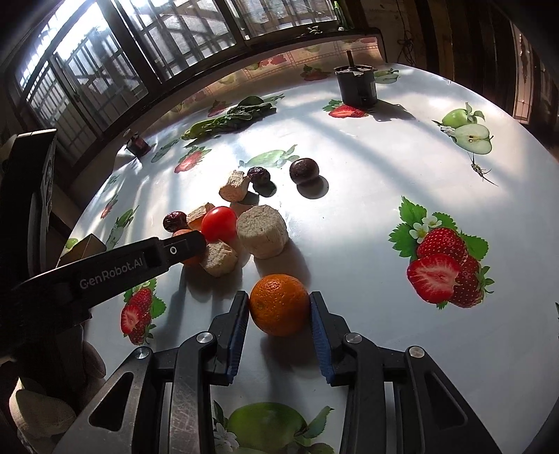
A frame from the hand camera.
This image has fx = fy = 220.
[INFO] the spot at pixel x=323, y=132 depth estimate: 0.24 m
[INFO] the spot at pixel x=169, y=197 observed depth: 0.27 m
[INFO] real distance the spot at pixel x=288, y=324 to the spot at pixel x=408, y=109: 0.31 m
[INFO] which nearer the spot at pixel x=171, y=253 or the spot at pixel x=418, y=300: the spot at pixel x=418, y=300
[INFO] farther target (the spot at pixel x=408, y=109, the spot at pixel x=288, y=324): the spot at pixel x=408, y=109
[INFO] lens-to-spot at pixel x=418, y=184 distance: 0.15 m
